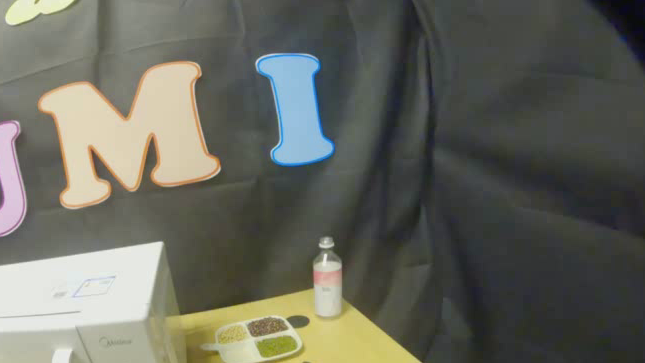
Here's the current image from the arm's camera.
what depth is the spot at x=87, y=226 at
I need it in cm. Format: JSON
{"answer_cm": 55.7}
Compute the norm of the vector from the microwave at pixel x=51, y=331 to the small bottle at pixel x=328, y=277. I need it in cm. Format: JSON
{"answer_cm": 51.2}
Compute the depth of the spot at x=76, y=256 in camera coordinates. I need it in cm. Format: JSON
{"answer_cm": 42.1}
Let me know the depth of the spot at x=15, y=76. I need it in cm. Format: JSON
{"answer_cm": 46.3}
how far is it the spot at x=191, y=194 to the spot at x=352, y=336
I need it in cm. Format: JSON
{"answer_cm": 47.8}
